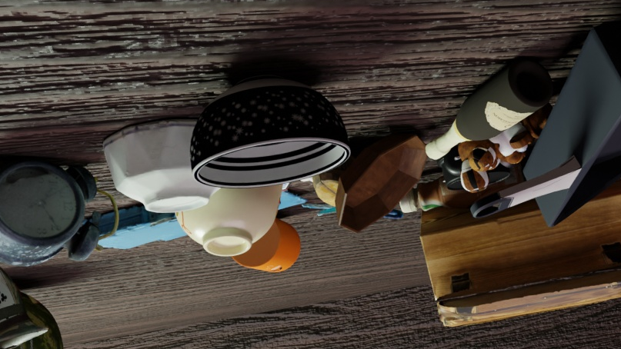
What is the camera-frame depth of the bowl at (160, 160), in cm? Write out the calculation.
Edge pixels: (145, 122), (174, 213)
Physical size parallel to the image plane: about 8.5 cm
Size in pixels = sqrt((174 - 145)^2 + (213 - 122)^2) = 96 px
Focal length: about 710 px
Distance = focal length * physical size / size in pixels = 710 * 8.5 / 96 = 62.9 cm
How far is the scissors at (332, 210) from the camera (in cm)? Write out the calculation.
Edge pixels: (302, 208), (403, 213)
Physical size parallel to the image plane: about 13.3 cm
Size in pixels = sqrt((403 - 302)^2 + (213 - 208)^2) = 101 px
Distance = focal length * physical size / size in pixels = 710 * 13.3 / 101 = 93.5 cm
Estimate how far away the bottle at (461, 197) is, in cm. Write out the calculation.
Edge pixels: (402, 198), (519, 181)
Physical size parallel to the image plane: about 15.9 cm
Size in pixels = sqrt((519 - 402)^2 + (198 - 181)^2) = 118 px
Distance = focal length * physical size / size in pixels = 710 * 15.9 / 118 = 95.7 cm
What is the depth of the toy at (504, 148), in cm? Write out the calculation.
Edge pixels: (458, 152), (550, 111)
Physical size parallel to the image plane: about 10.3 cm
Size in pixels = sqrt((550 - 458)^2 + (152 - 111)^2) = 101 px
Distance = focal length * physical size / size in pixels = 710 * 10.3 / 101 = 72.4 cm
